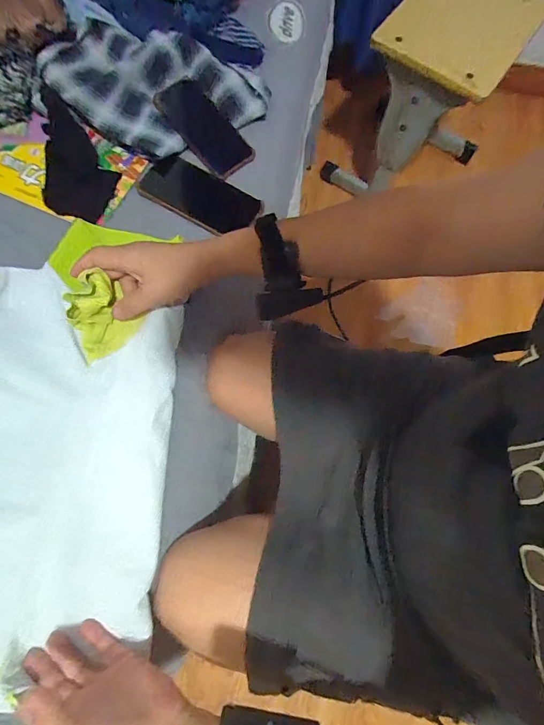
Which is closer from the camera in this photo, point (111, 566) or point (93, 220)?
point (111, 566)

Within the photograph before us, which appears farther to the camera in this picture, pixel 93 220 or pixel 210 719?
pixel 93 220

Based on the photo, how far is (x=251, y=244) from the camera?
36.1 centimetres

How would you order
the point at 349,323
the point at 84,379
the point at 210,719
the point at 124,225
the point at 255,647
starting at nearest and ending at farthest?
1. the point at 210,719
2. the point at 255,647
3. the point at 84,379
4. the point at 124,225
5. the point at 349,323

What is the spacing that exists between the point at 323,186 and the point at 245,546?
96.0 centimetres

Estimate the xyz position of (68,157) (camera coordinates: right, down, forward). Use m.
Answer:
(-0.283, -0.286, 0.518)

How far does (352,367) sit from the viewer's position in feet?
1.462

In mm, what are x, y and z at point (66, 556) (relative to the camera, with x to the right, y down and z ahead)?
(-206, 194, 373)

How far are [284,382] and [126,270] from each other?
0.210m

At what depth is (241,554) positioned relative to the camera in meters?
0.394

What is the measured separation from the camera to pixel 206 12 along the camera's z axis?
0.598 meters

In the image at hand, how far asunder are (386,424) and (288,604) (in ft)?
0.672

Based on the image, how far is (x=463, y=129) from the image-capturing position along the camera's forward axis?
108.5cm

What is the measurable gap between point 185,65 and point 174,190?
179 millimetres

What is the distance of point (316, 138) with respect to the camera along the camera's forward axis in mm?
1179

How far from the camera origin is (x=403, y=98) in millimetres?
735

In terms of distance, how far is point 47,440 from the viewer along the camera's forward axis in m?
0.413

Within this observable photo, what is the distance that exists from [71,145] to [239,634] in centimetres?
63.5

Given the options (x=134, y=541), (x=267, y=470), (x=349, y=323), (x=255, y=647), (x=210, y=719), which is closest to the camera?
(x=210, y=719)

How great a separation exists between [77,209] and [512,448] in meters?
0.566

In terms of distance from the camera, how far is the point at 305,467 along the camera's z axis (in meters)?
0.427

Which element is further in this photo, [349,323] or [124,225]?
[349,323]

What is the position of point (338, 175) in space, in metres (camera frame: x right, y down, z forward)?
(0.180, -0.508, 1.011)
